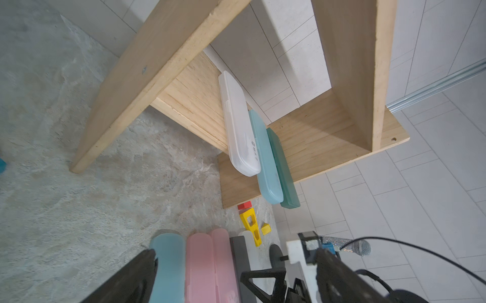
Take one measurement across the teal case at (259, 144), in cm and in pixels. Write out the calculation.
Physical span ≈ 20.1 cm
Edges: (251, 110), (274, 203)
Span in the image = √((274 − 251)² + (203 − 110)²) = 96 px
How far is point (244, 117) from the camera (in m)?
0.322
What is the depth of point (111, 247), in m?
0.270
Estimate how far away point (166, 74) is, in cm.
16.0
